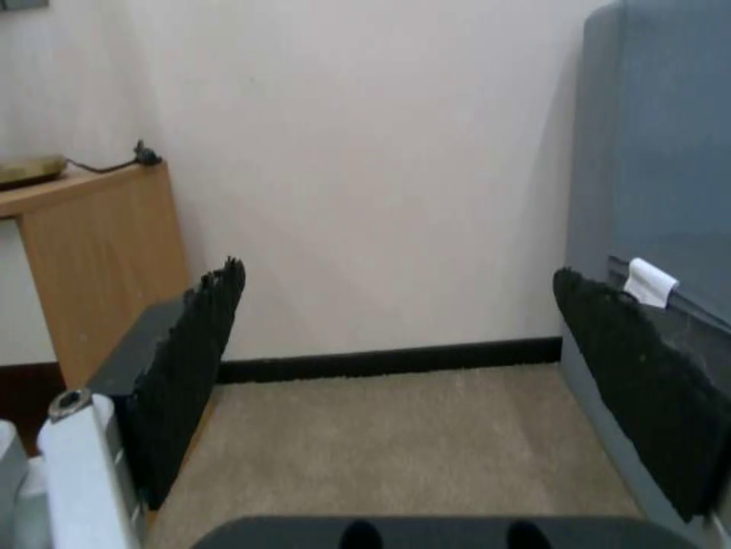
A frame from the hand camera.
What is the depth value of the spot at (132, 90) (cm)? Use a full sentence. Answer: The distance from the camera to the spot at (132, 90) is 78 centimetres.
What is the depth value of the spot at (224, 120) (cm)? Use a full sentence. Answer: The distance from the camera to the spot at (224, 120) is 79 centimetres.
What is the depth value of the spot at (348, 396) (cm)? Use a full sentence. Answer: The distance from the camera to the spot at (348, 396) is 87 centimetres.
What is the depth value of the spot at (157, 395) (cm)? Use a full sentence. Answer: The distance from the camera to the spot at (157, 395) is 7 centimetres.
What is the depth value of the spot at (199, 393) (cm)? Use a full sentence. Answer: The distance from the camera to the spot at (199, 393) is 9 centimetres.
What is the depth value of the spot at (158, 133) (cm)? Use a full sentence. Answer: The distance from the camera to the spot at (158, 133) is 80 centimetres.
What is the depth value of the spot at (31, 46) (cm)? Use a full sentence. Answer: The distance between the lens and the spot at (31, 46) is 77 centimetres.
